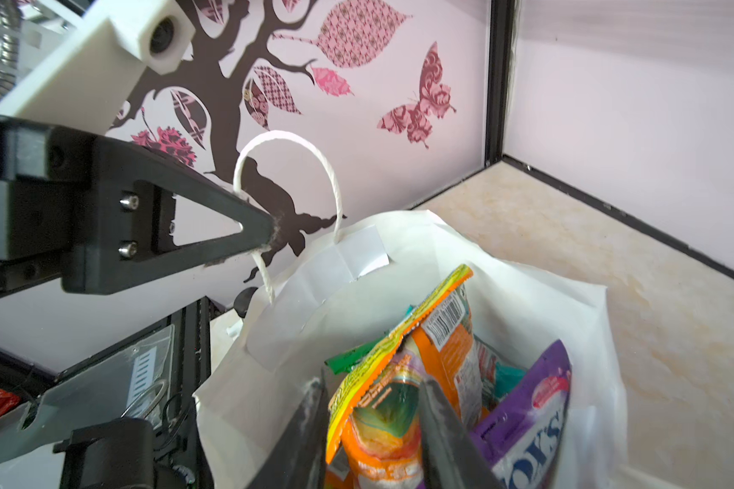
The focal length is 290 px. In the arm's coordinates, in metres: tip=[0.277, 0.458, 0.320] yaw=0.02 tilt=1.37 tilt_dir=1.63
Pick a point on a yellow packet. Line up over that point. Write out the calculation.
Yellow packet: pixel (356, 384)
Where the gripper would land: (406, 479)
Error right in the picture ≈ -0.019 m
Error up in the picture ≈ 0.031 m
Picture right, in the arm's axes = (cos(yaw), sin(yaw)) = (cos(0.02), sin(0.02)) = (1.000, 0.020)
Picture up, in the arm's axes = (-sin(yaw), cos(yaw)) = (-0.020, 1.000)
Move = error right × picture right + error up × picture up = -0.019 × (1.000, 0.020) + 0.031 × (-0.020, 1.000) = (-0.020, 0.031) m
Goal = tip + move = (0.277, 0.458) + (-0.020, 0.031) = (0.257, 0.489) m
Distance to move = √((-0.020)² + 0.031²) = 0.037 m
Lined up before moving (within 0.02 m)? 0.037 ≥ 0.02, so no
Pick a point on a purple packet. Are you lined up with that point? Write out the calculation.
Purple packet: pixel (517, 437)
Where the gripper would land: (406, 479)
Error right in the picture ≈ 0.065 m
Error up in the picture ≈ 0.015 m
Picture right, in the arm's axes = (cos(yaw), sin(yaw)) = (cos(0.02), sin(0.02)) = (1.000, 0.020)
Picture up, in the arm's axes = (-sin(yaw), cos(yaw)) = (-0.020, 1.000)
Move = error right × picture right + error up × picture up = 0.065 × (1.000, 0.020) + 0.015 × (-0.020, 1.000) = (0.065, 0.016) m
Goal = tip + move = (0.277, 0.458) + (0.065, 0.016) = (0.342, 0.474) m
Distance to move = √(0.065² + 0.016²) = 0.067 m
Lined up (within 0.02 m)? 0.067 ≥ 0.02, so no
